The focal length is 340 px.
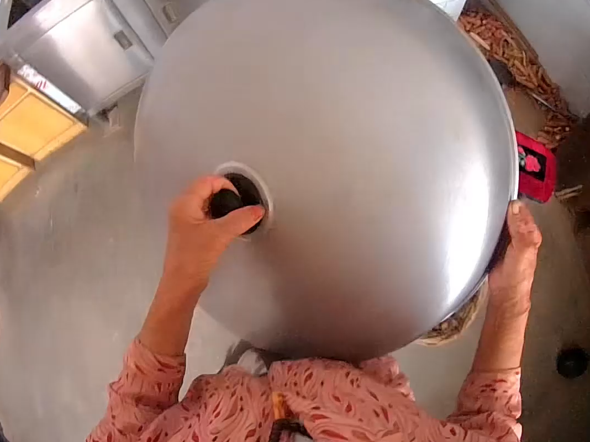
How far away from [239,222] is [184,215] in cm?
5.1

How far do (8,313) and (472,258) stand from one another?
2090 millimetres

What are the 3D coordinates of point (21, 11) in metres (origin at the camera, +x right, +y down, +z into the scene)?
(-0.938, -0.719, 0.708)

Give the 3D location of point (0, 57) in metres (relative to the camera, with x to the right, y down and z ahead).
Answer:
(-1.034, -0.575, 0.748)

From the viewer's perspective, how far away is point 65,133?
1.338 meters

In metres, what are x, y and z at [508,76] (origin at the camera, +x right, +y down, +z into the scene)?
(1.065, -0.709, 1.330)

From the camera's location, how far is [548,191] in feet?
3.415

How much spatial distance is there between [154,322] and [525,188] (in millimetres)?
1262

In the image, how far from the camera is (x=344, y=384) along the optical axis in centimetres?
30.5

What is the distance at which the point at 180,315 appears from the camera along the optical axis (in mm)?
299

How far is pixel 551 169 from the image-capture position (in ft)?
3.418

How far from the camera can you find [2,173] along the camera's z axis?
1321 mm

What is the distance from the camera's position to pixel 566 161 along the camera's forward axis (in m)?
1.192

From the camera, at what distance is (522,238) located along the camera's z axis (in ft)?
1.036

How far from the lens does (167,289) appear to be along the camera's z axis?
28.9cm
